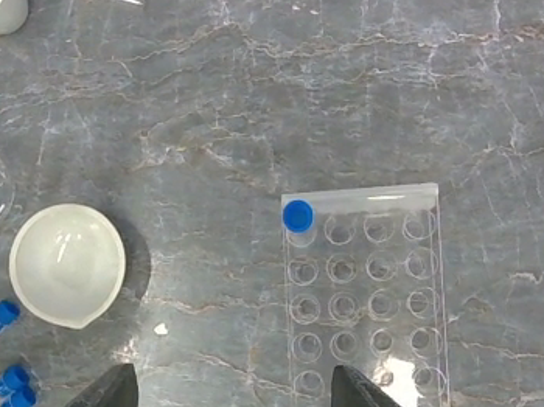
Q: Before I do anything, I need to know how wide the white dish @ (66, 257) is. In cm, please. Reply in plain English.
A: The span of the white dish @ (66, 257) from edge to edge is 6 centimetres.
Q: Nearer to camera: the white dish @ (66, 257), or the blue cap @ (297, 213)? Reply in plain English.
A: For the white dish @ (66, 257) versus the blue cap @ (297, 213), closer to the camera is the blue cap.
